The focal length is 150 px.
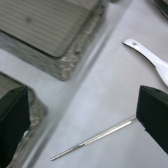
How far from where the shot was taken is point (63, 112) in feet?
0.75

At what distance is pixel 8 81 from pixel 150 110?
220 mm

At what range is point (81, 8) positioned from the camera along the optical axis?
292 mm

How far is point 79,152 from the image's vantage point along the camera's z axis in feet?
0.69

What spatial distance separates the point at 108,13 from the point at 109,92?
0.512ft

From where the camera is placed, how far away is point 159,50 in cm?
26.5

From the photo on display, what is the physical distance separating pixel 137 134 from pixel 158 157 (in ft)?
0.12

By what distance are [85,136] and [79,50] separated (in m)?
0.12

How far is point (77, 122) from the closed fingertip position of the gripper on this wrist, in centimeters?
12.0

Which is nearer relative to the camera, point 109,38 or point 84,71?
point 84,71

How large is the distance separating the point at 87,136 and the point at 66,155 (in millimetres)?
38

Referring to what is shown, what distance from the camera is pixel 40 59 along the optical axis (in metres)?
0.20

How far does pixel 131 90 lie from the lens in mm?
240

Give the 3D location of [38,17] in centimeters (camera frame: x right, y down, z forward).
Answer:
(-8.7, -12.7, 28.5)

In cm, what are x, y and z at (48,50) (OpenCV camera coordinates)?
(-6.2, -5.8, 26.0)

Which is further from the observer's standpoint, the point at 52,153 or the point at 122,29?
the point at 122,29

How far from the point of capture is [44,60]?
196 millimetres

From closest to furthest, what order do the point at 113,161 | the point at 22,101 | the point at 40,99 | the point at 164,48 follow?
the point at 22,101 < the point at 113,161 < the point at 40,99 < the point at 164,48

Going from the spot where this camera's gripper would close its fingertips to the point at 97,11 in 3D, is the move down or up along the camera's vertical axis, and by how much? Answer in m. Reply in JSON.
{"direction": "up", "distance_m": 0.106}

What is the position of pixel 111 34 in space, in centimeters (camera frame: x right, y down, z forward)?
(4.7, -8.8, 27.5)

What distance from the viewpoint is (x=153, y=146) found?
0.21 metres

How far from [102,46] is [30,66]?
0.423 ft

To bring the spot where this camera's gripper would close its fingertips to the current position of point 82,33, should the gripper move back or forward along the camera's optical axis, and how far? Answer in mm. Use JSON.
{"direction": "forward", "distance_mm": 79}

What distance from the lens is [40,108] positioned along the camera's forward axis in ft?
0.63

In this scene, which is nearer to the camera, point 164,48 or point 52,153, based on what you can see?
point 52,153

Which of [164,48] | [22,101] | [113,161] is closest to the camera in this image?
[22,101]

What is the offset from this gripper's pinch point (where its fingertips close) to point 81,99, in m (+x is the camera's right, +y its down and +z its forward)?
(-0.004, 0.017, 0.120)
